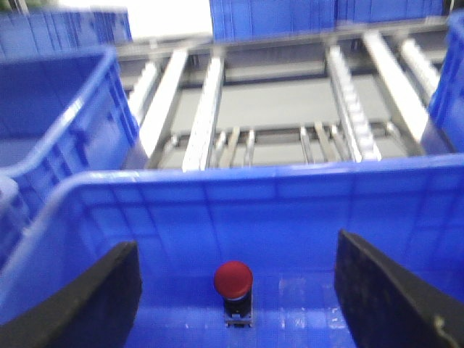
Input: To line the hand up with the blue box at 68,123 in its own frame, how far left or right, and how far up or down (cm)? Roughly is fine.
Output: The alignment correction needed for the blue box at 68,123 in the gripper's frame is 21 centimetres left and 4 centimetres down.
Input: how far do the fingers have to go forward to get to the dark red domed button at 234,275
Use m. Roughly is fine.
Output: 0.19 metres from the fingertips.
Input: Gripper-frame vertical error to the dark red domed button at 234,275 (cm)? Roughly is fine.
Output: In the gripper's frame, the vertical correction needed to align with the dark red domed button at 234,275 is 15 centimetres down.
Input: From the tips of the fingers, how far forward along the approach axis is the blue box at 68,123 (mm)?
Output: About 342 millimetres along the axis.
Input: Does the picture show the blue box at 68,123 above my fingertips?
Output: Yes.
